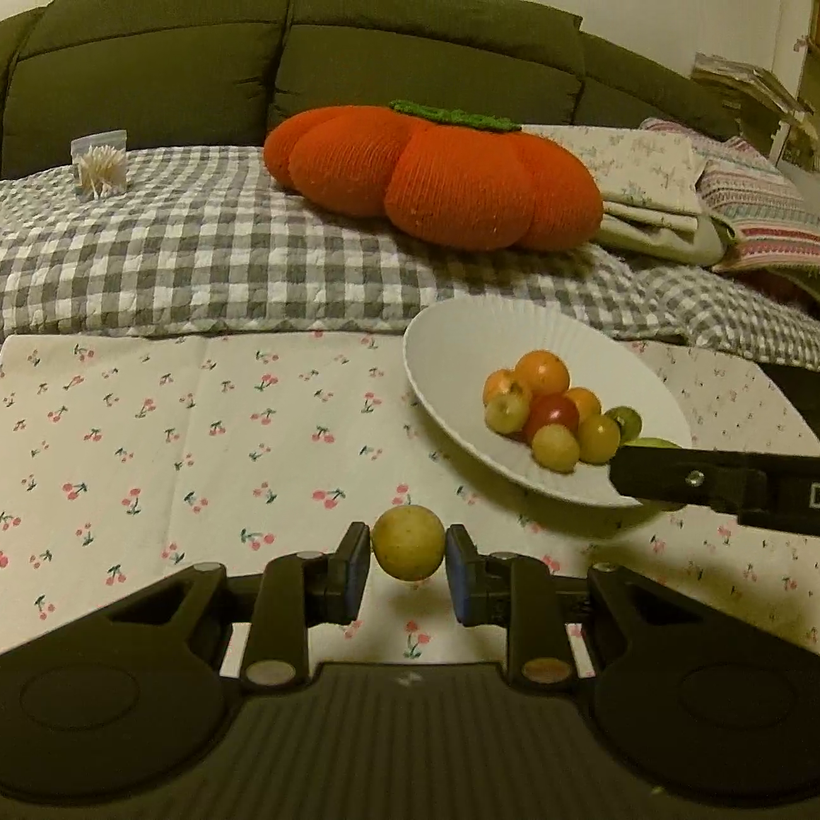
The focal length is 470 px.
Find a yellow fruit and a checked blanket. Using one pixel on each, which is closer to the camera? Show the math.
Yellow fruit: pixel (409, 543), depth: about 14.3 cm
Checked blanket: pixel (175, 253), depth: about 32.6 cm
Depths: 14.3 < 32.6
Closer: yellow fruit
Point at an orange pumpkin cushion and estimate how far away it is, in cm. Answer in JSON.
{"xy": [434, 177], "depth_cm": 33.6}
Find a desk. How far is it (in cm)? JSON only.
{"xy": [175, 455], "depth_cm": 25.3}
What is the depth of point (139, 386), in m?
0.289
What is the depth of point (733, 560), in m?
0.253
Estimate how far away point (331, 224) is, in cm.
38.7
